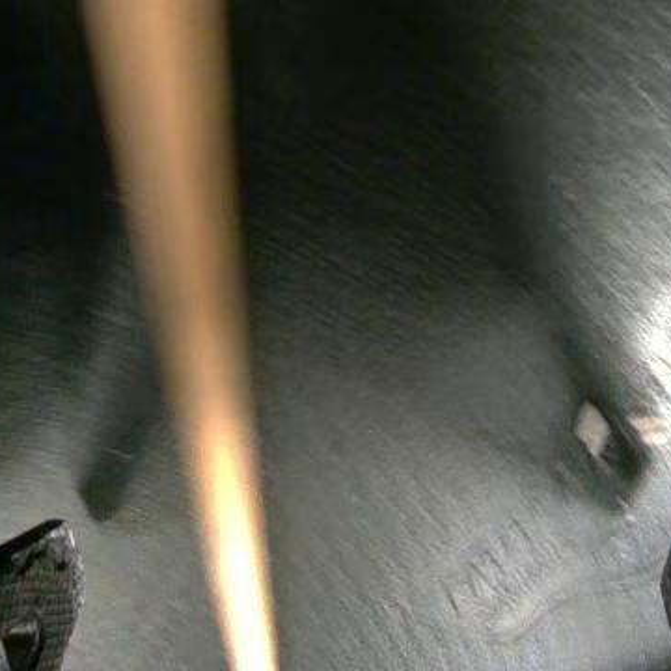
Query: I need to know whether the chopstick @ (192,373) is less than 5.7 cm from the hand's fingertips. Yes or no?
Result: yes
